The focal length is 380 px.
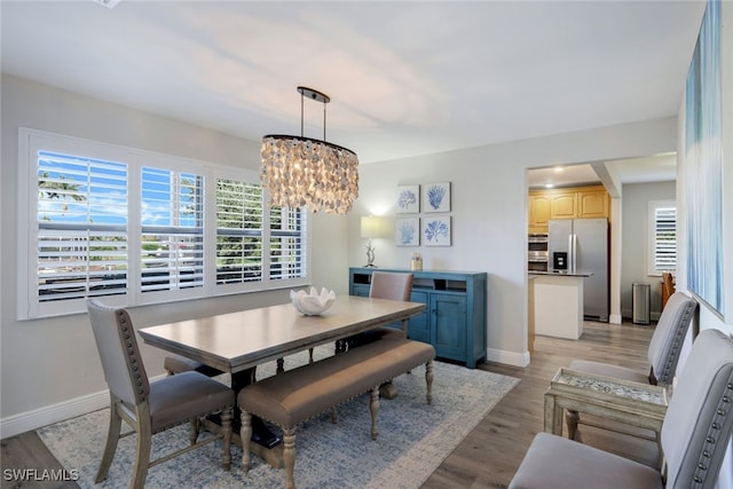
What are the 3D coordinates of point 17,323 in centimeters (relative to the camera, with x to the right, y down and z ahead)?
(-243, 55, 262)

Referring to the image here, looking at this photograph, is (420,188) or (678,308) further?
(420,188)

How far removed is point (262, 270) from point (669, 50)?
3869 mm

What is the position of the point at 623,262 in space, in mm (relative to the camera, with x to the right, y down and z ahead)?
(4758, 339, 6961)

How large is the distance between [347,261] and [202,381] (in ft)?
11.1

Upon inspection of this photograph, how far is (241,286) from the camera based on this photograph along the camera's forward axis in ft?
13.2

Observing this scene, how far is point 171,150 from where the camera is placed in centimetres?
347

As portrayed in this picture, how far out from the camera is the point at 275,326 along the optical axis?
2.48m

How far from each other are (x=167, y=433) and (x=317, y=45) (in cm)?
270

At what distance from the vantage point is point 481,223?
4301 mm

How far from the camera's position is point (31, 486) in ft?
6.65

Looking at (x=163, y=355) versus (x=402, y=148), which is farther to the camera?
(x=402, y=148)

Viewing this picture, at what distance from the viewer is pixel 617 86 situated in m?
2.70

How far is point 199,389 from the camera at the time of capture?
6.90 feet

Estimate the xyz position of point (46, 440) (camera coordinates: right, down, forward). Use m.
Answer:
(-2.13, 1.30, 2.50)

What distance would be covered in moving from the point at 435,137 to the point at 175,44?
2.58 m

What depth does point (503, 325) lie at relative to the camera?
4145 millimetres

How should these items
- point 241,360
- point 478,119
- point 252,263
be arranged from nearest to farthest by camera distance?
point 241,360 < point 478,119 < point 252,263

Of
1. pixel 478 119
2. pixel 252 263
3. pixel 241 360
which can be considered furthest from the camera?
pixel 252 263

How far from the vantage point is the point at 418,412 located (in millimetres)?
2889

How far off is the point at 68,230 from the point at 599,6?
365 centimetres

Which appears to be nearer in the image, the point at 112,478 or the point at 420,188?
the point at 112,478

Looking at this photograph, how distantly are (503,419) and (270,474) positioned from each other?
5.56 ft
